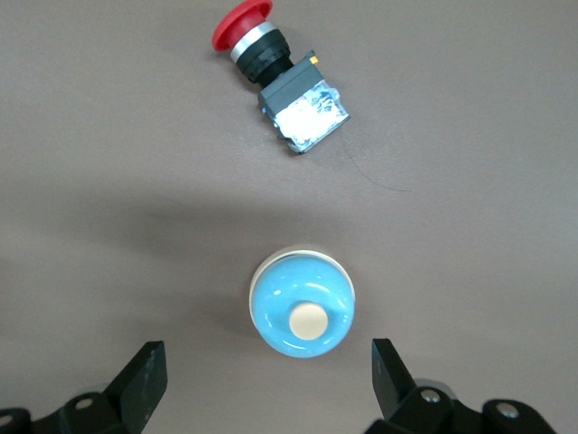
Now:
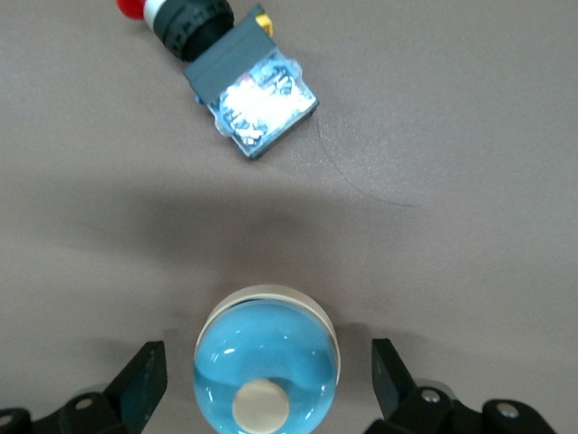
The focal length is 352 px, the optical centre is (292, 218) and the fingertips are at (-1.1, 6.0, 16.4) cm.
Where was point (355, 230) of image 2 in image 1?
[364, 207]
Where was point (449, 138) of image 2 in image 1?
[431, 144]
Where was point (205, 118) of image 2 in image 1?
[261, 123]
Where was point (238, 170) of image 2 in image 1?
[283, 162]
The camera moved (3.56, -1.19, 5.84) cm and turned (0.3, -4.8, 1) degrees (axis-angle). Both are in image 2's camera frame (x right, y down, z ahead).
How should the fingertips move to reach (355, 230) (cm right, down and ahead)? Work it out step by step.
In image 1: (364, 207)
Lens distortion: small
Corrected for the turn = (364, 207) rotated by (-0.3, 4.8, -1) degrees = (395, 207)
Disparity in x = 395 − 355 = 40 px
Pixels from centre = 395 − 292 = 103 px
Depth = (focal length × move right − pixels from centre × move ahead) / disparity = (352 × 3.56 − 103 × 5.84) / 40 = (1253.12 − 601.52) / 40 = 651.6 / 40 = 16.3 cm
Right of the camera = (x − centre x) × depth / focal length = (355 − 292) × 16.3 / 352 = 2.9 cm
Down from the camera = (y − centre y) × depth / focal length = (230 − 218) × 16.3 / 352 = 0.6 cm
From the fingertips = (right, down, depth) − fingertips = (2.9, 0.6, 16.3) − (-1.1, 6.0, 16.4) = (4.0, -5.4, -0.1) cm
Between the fingers? no
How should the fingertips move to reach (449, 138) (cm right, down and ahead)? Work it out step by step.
In image 1: (431, 144)
Lens distortion: small
Corrected for the turn = (431, 144) rotated by (-0.3, 4.8, -1) degrees = (465, 140)
Disparity in x = 465 − 449 = 16 px
Pixels from centre = 465 − 292 = 173 px
Depth = (focal length × move right − pixels from centre × move ahead) / disparity = (352 × 3.56 − 173 × 5.84) / 16 = (1253.12 − 1010.32) / 16 = 242.8 / 16 = 15.2 cm
Right of the camera = (x − centre x) × depth / focal length = (449 − 292) × 15.2 / 352 = 6.8 cm
Down from the camera = (y − centre y) × depth / focal length = (138 − 218) × 15.2 / 352 = -3.5 cm
From the fingertips = (right, down, depth) − fingertips = (6.8, -3.5, 15.2) − (-1.1, 6.0, 16.4) = (7.9, -9.5, -1.2) cm
Between the fingers? no
